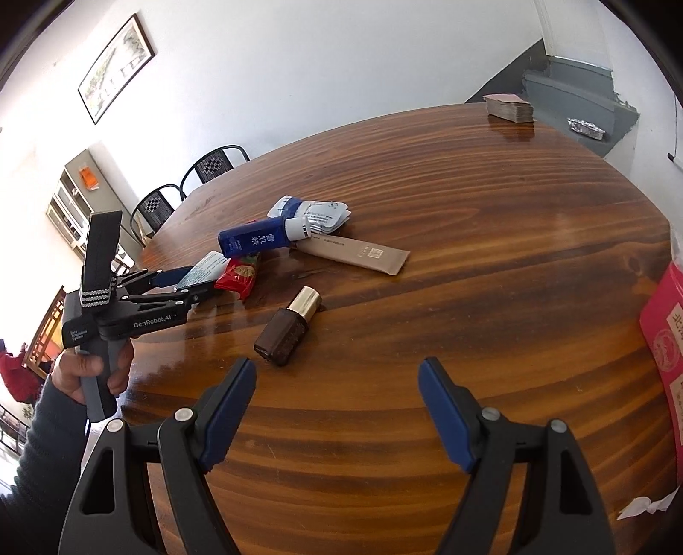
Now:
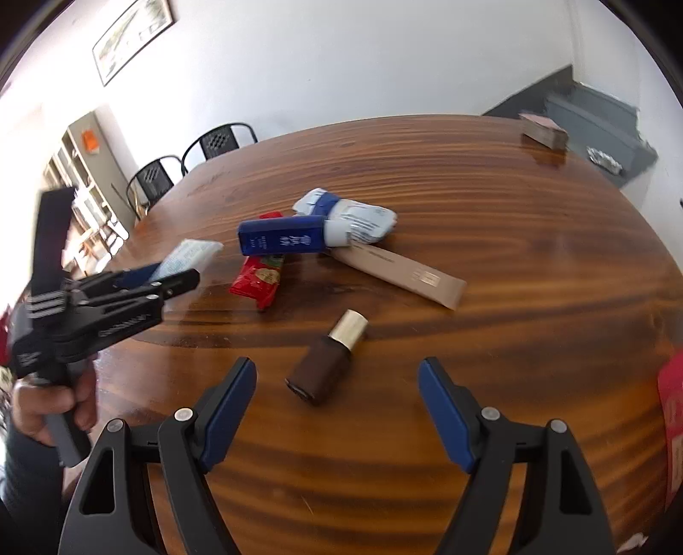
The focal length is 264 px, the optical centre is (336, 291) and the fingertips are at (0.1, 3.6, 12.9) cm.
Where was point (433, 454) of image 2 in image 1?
[376, 399]
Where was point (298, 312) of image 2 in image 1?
[270, 297]
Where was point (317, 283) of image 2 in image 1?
[288, 273]
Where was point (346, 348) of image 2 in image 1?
[300, 316]
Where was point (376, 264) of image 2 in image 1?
[331, 249]
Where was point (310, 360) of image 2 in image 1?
[269, 327]
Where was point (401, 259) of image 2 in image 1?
[350, 242]
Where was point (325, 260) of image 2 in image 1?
[294, 253]
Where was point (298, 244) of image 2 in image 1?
[265, 242]
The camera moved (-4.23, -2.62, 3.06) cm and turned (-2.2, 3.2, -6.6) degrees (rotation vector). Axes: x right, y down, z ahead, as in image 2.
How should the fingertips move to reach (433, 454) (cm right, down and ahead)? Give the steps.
In image 1: (376, 399)
Lens distortion: too large to triangulate
Depth: about 11.1 cm
Right of the camera: about 5.0 cm
Down from the camera: about 8.4 cm
From the fingertips = (right, down, depth) - fingertips = (5.0, 8.4, 11.1) - (0.1, 3.6, 12.9) = (4.9, 4.8, -1.8) cm
Would the fingertips close on that exact spot? no
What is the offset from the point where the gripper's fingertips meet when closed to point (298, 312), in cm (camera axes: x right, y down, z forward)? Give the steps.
In image 1: (270, 297)
Lens distortion: small
With the camera's turn undone = (270, 297) rotated by (2.2, -3.2, 6.6) degrees = (254, 278)
Parallax in x = 254 - 298 = -44 px
Pixels from centre = 254 - 336 = -82 px
Depth = (focal length * move right - pixels from centre * move ahead) / parallax = (264 * (-4.23) - (-82) * 3.06) / (-44) = (-1116.72 - (-250.92)) / (-44) = -865.8 / (-44) = 19.7 cm
Right of the camera = (x - centre x) * depth / focal length = (298 - 336) * 19.7 / 264 = -2.8 cm
Down from the camera = (y - centre y) * depth / focal length = (312 - 291) * 19.7 / 264 = 1.6 cm
From the fingertips = (right, down, depth) - fingertips = (-2.8, 1.6, 19.7) - (0.1, 3.6, 12.9) = (-2.9, -2.0, 6.8) cm
Would the fingertips close on that exact spot? no
